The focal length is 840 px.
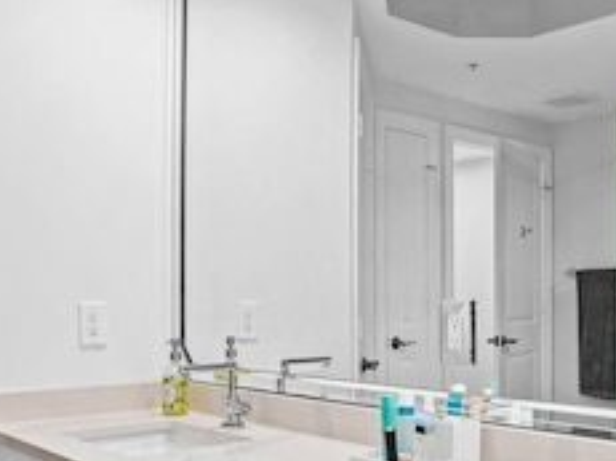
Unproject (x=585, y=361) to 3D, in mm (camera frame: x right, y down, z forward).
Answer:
(491, 231, 1412)

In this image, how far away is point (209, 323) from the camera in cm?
251

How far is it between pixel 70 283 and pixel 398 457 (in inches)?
46.7

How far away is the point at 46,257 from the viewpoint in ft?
7.72

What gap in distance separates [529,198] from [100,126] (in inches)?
54.9

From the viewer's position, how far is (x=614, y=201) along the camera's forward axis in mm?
1345

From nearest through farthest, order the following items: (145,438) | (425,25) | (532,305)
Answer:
(532,305) < (425,25) < (145,438)

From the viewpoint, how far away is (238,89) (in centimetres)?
253

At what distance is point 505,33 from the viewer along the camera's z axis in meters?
1.63

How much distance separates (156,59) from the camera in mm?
2606

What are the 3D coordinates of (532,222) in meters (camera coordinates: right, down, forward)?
(0.41, -0.01, 1.50)

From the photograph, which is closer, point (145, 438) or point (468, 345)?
point (468, 345)

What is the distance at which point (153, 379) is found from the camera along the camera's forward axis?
2503 mm

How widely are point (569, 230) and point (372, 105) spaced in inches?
27.7

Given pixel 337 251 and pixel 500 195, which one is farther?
pixel 337 251

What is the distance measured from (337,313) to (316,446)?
348 millimetres

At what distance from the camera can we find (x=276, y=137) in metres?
2.41

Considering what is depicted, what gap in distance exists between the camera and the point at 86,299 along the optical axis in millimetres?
2405

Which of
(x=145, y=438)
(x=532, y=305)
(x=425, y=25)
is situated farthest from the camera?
(x=145, y=438)

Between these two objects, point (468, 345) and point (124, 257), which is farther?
point (124, 257)

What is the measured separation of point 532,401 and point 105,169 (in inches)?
57.0

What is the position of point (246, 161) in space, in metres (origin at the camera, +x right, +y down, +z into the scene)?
(-0.16, -0.19, 2.50)

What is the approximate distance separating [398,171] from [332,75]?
415mm
